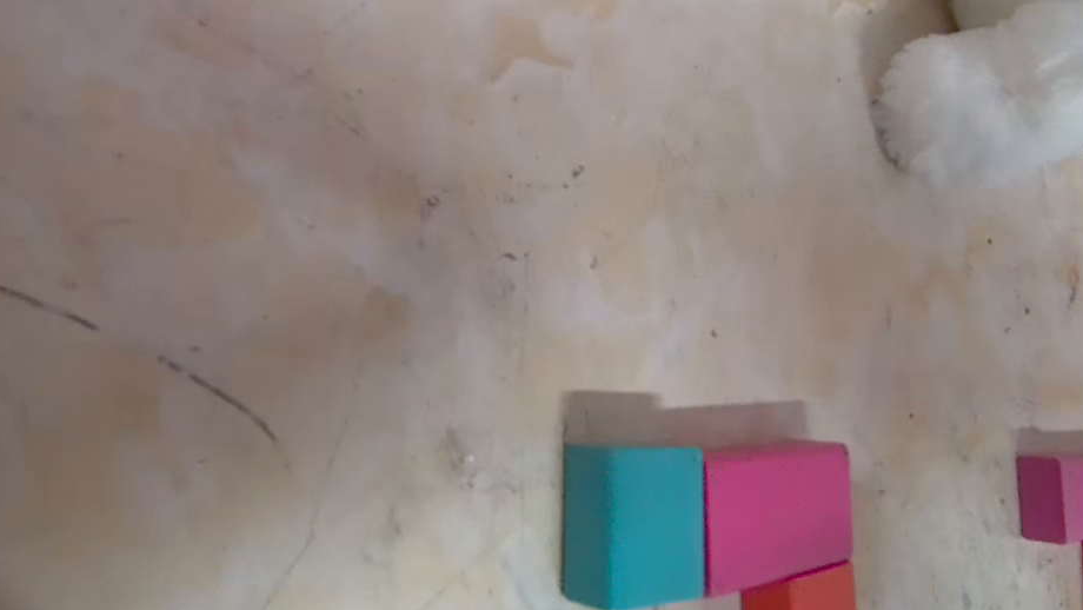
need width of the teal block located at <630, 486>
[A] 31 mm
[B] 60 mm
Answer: [A]
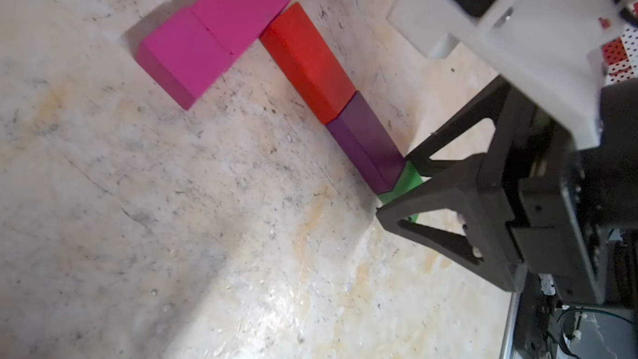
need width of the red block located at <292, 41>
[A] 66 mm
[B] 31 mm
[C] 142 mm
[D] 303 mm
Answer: [B]
